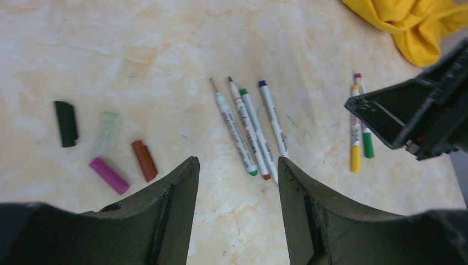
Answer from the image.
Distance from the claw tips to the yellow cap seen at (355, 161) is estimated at 28.7 cm.
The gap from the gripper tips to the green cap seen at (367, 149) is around 31.6 cm.
